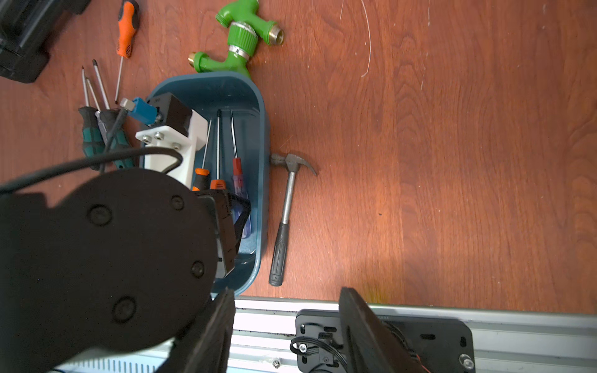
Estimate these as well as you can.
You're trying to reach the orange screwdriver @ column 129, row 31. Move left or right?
left
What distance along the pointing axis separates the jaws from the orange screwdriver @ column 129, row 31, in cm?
Close to 33.6 centimetres.
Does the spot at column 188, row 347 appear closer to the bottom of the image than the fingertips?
Yes.
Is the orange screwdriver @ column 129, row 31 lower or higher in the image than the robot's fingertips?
The orange screwdriver @ column 129, row 31 is higher in the image.
